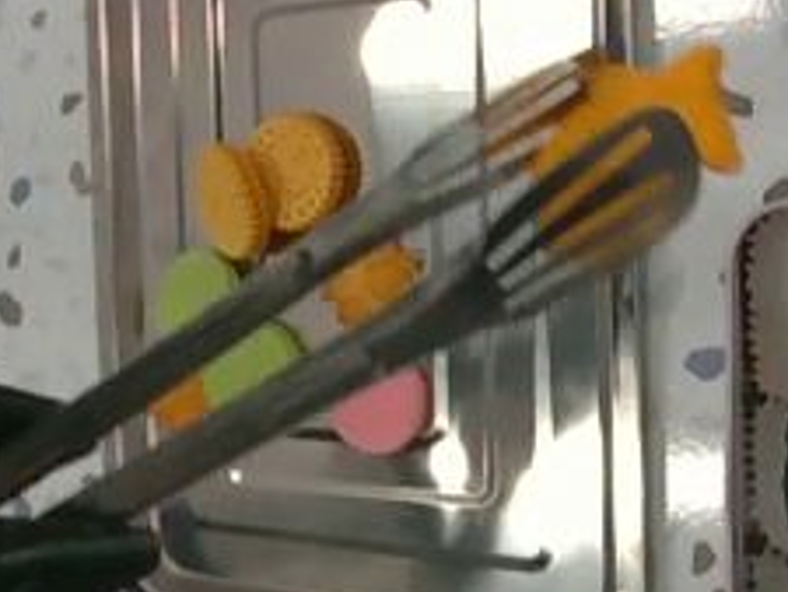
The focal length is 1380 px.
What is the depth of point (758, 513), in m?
0.436
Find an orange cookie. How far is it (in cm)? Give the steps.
Pixel: (236, 194)
Edge pixels: (234, 145), (234, 257)
Size in the image = 257 − 145 = 112 px
Physical size ≈ 4.5 cm
Distance from the camera = focal length × physical size / size in the image = 1380 × 4.5 / 112 = 55.4 cm
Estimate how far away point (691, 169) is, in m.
0.310
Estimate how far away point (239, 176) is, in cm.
55.1
